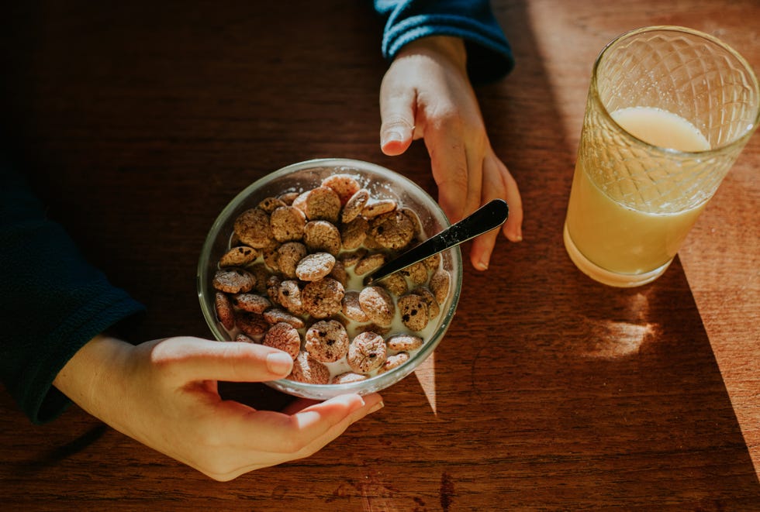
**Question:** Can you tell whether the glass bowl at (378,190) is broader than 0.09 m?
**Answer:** Yes

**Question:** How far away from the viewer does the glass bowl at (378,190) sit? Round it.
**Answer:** 0.46 m

